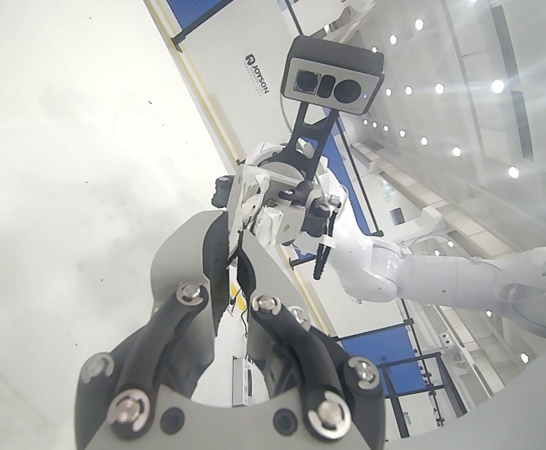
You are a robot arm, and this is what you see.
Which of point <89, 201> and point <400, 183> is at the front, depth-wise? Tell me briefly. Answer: Looks like point <89, 201>.
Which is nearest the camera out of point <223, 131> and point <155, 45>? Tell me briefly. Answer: Going with point <155, 45>.
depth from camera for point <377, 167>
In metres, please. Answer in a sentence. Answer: That's 6.99 metres.
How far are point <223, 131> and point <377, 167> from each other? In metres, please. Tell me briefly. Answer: Best guess: 5.07 metres.
